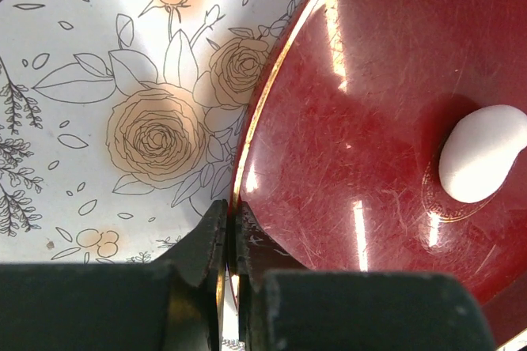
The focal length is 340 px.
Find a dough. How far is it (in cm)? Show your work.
Position in the image: (485, 153)
Opposite edges: (451, 197), (510, 106)
Apparent size = √((510 − 451)² + (197 − 106)²) = 108 px
Physical size ≈ 5.1 cm
Depth = focal length × physical size ÷ apparent size = 340 × 5.1 ÷ 108 = 16.1 cm
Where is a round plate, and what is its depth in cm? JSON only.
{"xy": [373, 90], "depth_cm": 14.6}
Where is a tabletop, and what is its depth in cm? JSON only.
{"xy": [17, 66], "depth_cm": 10.8}
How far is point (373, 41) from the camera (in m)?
0.136
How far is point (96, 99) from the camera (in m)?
0.119
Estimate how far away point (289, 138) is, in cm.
14.0
